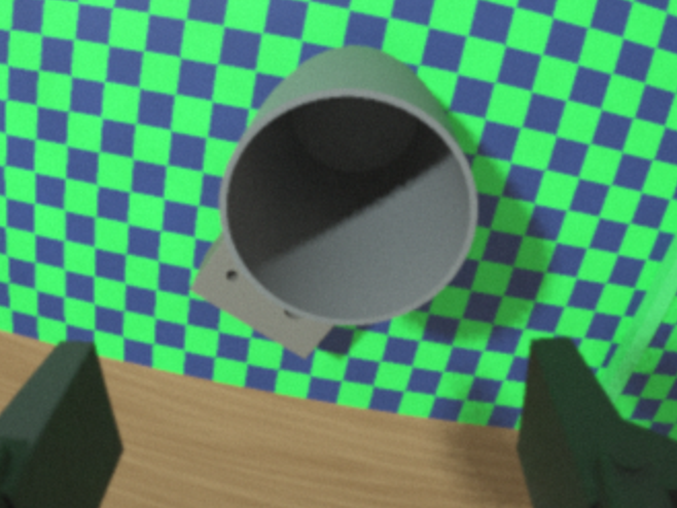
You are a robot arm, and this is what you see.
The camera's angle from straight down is 28°.
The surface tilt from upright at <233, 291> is 89°.
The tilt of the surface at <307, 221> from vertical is 4°.
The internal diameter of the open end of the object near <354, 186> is 6.8 cm.
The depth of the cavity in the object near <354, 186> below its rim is 10.7 cm.
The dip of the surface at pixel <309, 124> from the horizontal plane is 0°.
